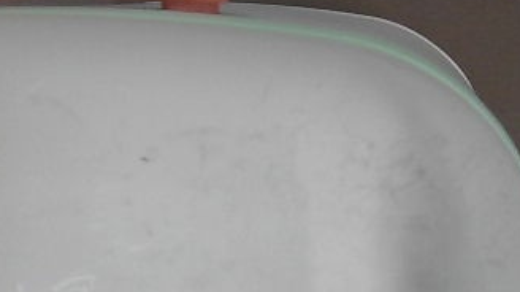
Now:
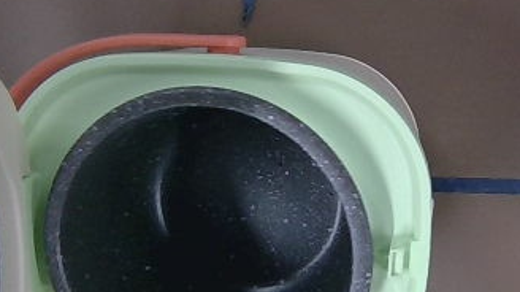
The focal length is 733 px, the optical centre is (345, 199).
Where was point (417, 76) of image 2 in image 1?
[485, 52]
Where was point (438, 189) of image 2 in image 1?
hidden
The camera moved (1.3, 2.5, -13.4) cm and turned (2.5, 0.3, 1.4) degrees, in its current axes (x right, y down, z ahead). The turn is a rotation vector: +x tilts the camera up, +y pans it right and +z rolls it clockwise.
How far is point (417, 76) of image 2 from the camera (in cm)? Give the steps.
In image 1: (485, 52)
Lens distortion: small
With the camera's turn undone = (485, 52) rotated by (-2.5, -0.3, -1.4) degrees = (477, 82)
Parallax in x = 477 - 417 = 60 px
Pixels from centre = 477 - 345 = 132 px
Depth = (focal length × move right - pixels from centre × move ahead) / parallax = (733 × 1.3 - 132 × (-13.4)) / 60 = (952.9 - (-1768.8)) / 60 = 2721.7 / 60 = 45.4 cm
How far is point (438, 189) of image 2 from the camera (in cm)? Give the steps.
In image 1: hidden, so can't triangulate
Depth ≈ 46.7 cm
